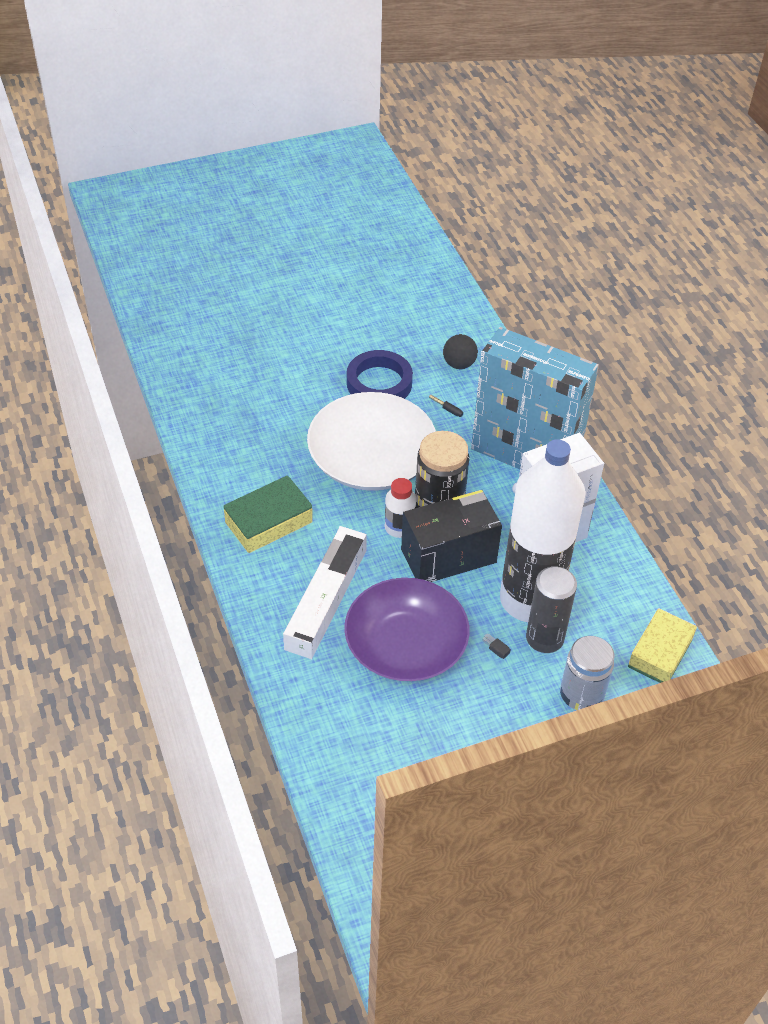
Q1. I'd like to know which is nearer the camera: the bowl at x=368, y=439 or the sponge at x=662, y=646. Reply in plain English.
A1. Checking the bowl at x=368, y=439 against the sponge at x=662, y=646, the one with less depth is the sponge.

Q2. I'd like to know which is nearer the camera: the plug at x=448, y=406 or the jar at x=587, y=672. Reply in plain English.
A2. Checking the plug at x=448, y=406 against the jar at x=587, y=672, the one with less depth is the jar.

Q3. I'd like to know which is nearer the camera: the spot at pixel x=360, y=554 or the spot at pixel x=235, y=668. Reply in plain English.
A3. Checking the spot at pixel x=360, y=554 against the spot at pixel x=235, y=668, the one with less depth is the spot at pixel x=360, y=554.

Q4. I'd like to know which is nearer the camera: the spot at pixel x=385, y=796 or the spot at pixel x=406, y=506. Reply in plain English.
A4. Checking the spot at pixel x=385, y=796 against the spot at pixel x=406, y=506, the one with less depth is the spot at pixel x=385, y=796.

Q5. I'd like to know which is nearer the camera: the spot at pixel x=46, y=401 or the spot at pixel x=381, y=392. Reply in plain English.
A5. Checking the spot at pixel x=46, y=401 against the spot at pixel x=381, y=392, the one with less depth is the spot at pixel x=381, y=392.

